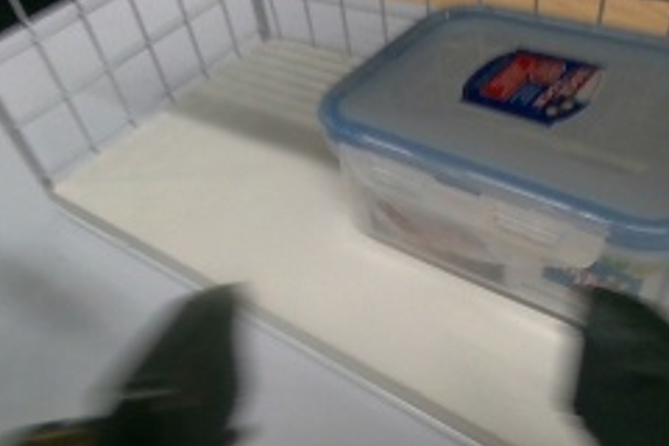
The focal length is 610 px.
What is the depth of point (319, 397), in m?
0.202
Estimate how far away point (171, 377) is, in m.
0.071
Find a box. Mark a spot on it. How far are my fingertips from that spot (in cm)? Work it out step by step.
Where the fingertips would meet: pixel (395, 338), depth ≈ 11.2 cm
Box: pixel (558, 151), depth ≈ 16.2 cm
Forward = object depth - fingertip depth = 16.2 - 11.2 = 5.0 cm
Right of the fingertips ≈ 4.8 cm
Down from the fingertips ≈ -4.7 cm
Straight-line distance = √(forward² + right² + down²) = √(5.0² + 4.8² + (-4.7)²) = 8.4 cm
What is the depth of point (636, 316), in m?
0.082
